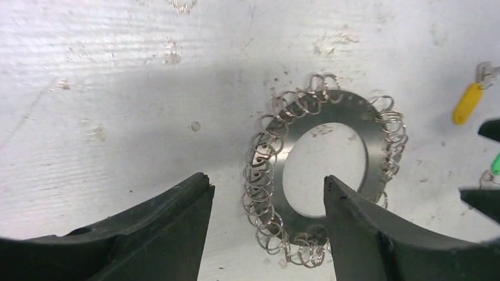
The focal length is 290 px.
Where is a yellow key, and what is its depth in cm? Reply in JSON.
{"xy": [470, 98], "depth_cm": 30.4}
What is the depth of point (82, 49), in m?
0.162
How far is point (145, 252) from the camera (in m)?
0.078
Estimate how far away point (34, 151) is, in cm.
16.3
